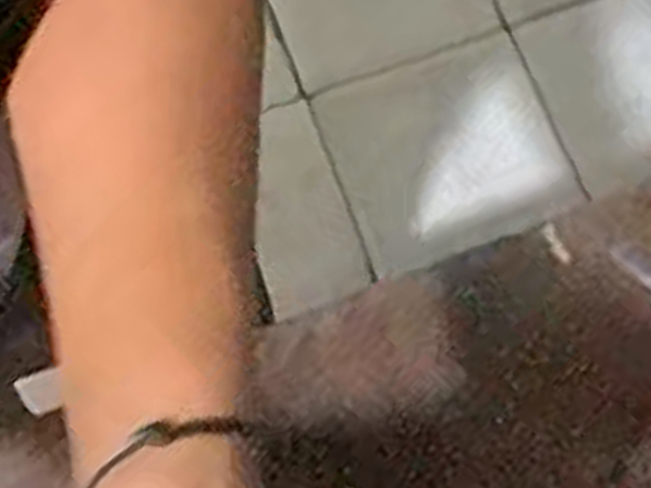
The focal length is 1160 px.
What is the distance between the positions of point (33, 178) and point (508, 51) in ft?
4.208

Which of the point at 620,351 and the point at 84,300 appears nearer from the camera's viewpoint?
the point at 84,300

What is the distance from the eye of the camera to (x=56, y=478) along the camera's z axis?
69.6cm

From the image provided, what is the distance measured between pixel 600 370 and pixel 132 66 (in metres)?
0.433

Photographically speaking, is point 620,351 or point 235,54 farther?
point 620,351

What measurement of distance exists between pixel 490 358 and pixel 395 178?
79.1 centimetres

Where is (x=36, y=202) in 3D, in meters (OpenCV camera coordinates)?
(-0.089, -0.013, 0.364)

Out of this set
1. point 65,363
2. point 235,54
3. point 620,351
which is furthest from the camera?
point 620,351

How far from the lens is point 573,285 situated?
2.383ft

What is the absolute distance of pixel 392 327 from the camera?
73.7 centimetres

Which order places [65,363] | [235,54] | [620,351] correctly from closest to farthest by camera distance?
[65,363]
[235,54]
[620,351]

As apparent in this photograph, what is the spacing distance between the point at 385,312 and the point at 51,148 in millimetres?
401

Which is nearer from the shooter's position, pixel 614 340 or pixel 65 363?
pixel 65 363

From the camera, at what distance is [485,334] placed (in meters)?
0.726

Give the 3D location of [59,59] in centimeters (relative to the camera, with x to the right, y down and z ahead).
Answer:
(-8.4, -5.8, 36.7)

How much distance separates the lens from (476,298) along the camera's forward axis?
0.734 meters

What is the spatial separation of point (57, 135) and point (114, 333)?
0.225ft

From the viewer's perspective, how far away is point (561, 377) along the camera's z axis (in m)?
0.711

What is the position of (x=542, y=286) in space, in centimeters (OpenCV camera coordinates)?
(13.6, 2.6, 72.9)

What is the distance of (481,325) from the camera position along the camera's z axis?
2.393ft

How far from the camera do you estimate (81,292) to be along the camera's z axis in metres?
0.348

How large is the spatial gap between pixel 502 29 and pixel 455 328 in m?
0.935

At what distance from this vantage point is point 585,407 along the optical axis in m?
0.703
